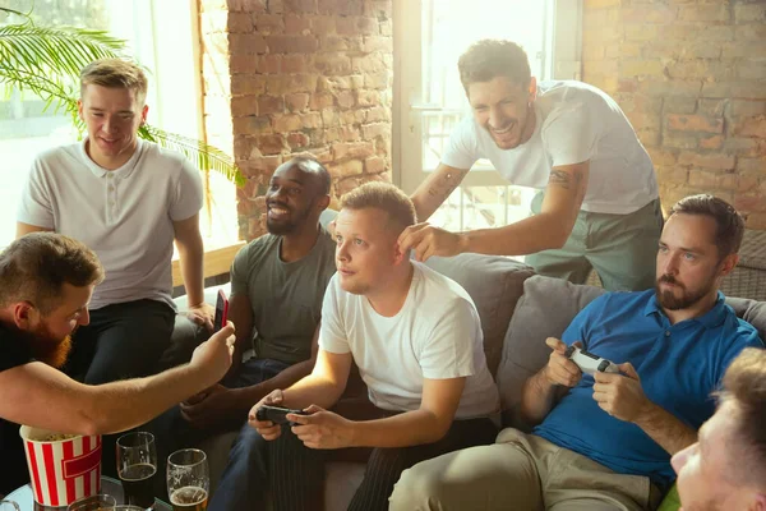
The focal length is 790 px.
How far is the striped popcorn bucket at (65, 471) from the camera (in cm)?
154.8
